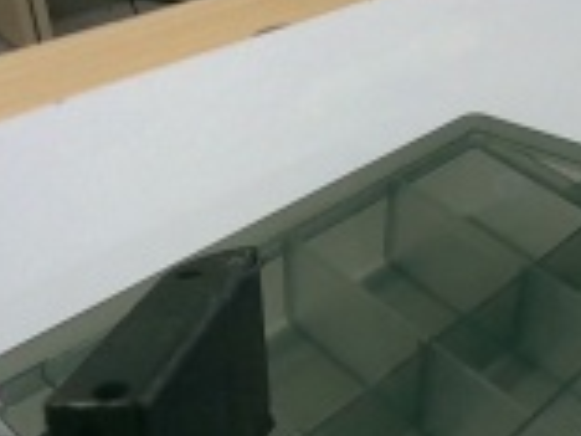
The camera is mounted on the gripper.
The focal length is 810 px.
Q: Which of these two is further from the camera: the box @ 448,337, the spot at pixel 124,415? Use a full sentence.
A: Between the box @ 448,337 and the spot at pixel 124,415, the greater distance from the camera belongs to the box @ 448,337.
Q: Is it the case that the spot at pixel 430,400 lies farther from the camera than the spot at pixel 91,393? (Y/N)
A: Y
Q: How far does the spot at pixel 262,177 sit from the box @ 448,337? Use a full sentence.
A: A straight line from the box @ 448,337 to the spot at pixel 262,177 would be 149 mm long.
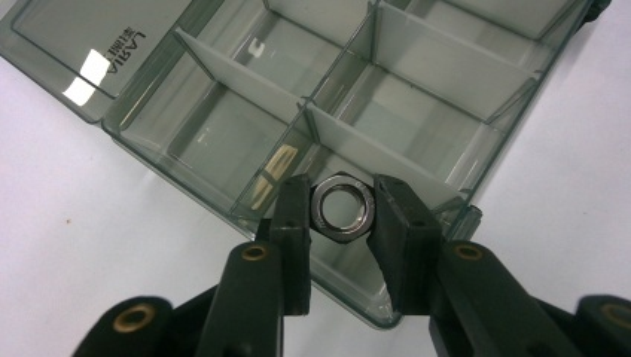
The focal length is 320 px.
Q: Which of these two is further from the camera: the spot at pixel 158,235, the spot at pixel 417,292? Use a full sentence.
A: Between the spot at pixel 158,235 and the spot at pixel 417,292, the greater distance from the camera belongs to the spot at pixel 158,235.
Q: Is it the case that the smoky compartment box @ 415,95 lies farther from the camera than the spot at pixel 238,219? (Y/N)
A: Y
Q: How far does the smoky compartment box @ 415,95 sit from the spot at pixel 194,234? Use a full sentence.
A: A straight line from the spot at pixel 194,234 to the smoky compartment box @ 415,95 would be 125 mm long.
